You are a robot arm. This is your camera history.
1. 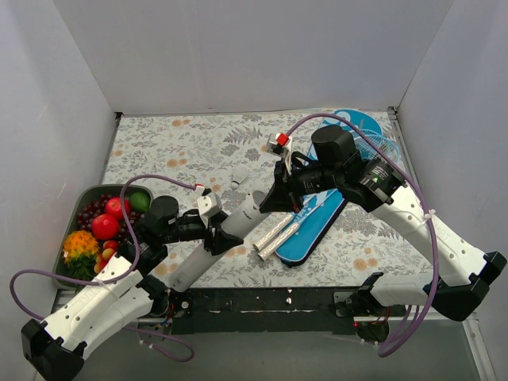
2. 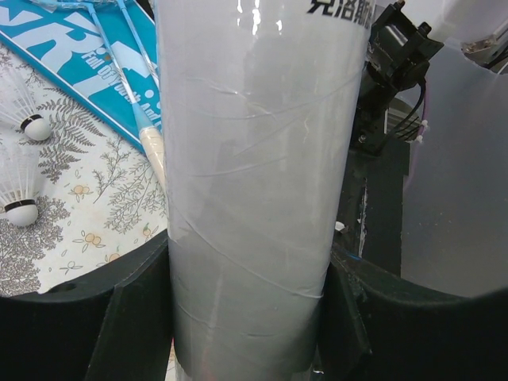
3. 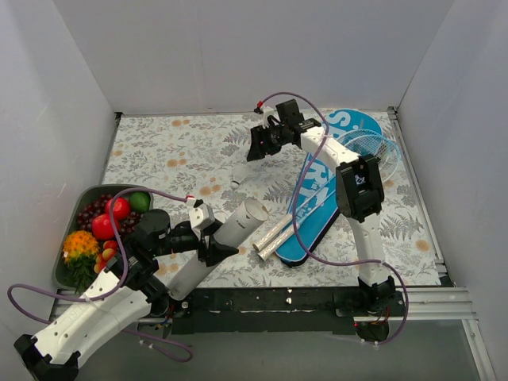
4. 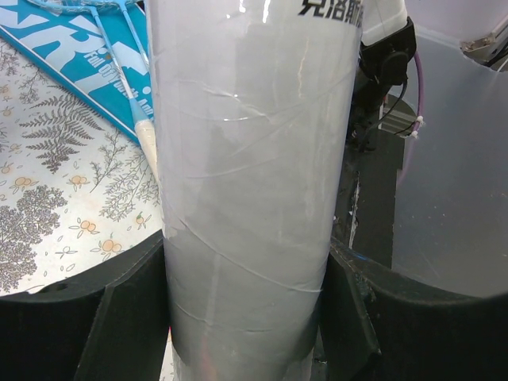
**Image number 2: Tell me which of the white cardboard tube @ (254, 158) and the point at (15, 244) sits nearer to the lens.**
The white cardboard tube @ (254, 158).

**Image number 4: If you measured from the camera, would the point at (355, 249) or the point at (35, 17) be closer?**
The point at (355, 249).

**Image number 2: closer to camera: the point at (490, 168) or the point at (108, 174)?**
The point at (108, 174).

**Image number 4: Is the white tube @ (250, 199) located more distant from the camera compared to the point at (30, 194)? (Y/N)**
N.

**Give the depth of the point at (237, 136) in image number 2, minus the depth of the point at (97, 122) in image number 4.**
-33.5 centimetres.

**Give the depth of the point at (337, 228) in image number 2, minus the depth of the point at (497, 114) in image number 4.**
-16.1 centimetres.

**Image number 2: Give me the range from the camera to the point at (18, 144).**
Approximately 36.2 centimetres.

